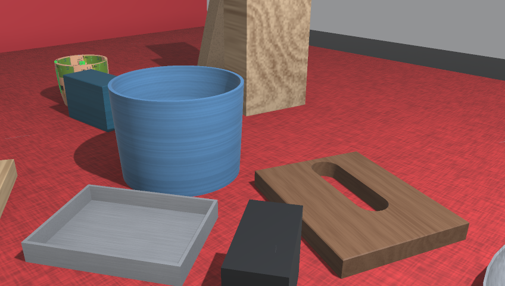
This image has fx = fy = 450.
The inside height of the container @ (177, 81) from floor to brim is 6.0 cm.
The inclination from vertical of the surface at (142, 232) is 90 deg.
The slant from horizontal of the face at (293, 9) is 90 deg.
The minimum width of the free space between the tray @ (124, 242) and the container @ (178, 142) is 1.4 cm.
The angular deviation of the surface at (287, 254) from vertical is 90 deg.
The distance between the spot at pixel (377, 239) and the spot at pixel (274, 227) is 7.2 cm.
